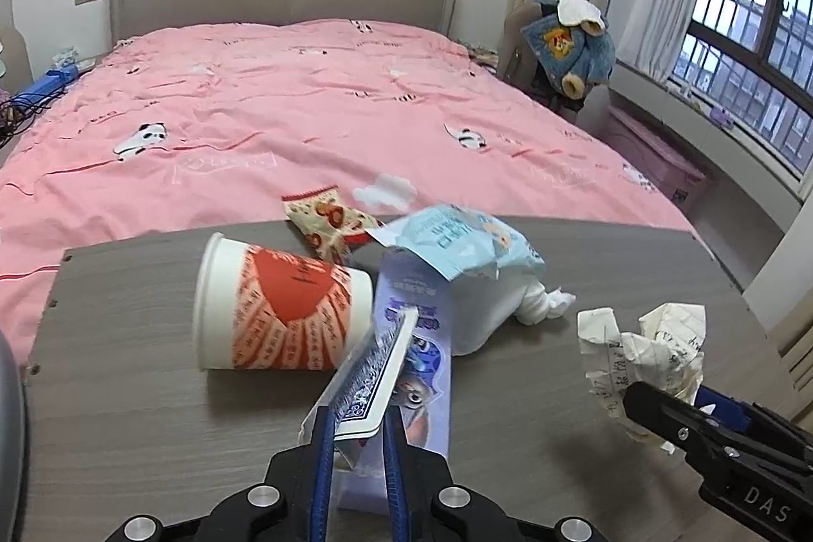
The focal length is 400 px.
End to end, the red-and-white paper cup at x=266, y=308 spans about 8.2 cm.
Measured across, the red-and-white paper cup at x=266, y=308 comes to 5.5 cm.
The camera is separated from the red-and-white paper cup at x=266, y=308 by 17.2 cm.
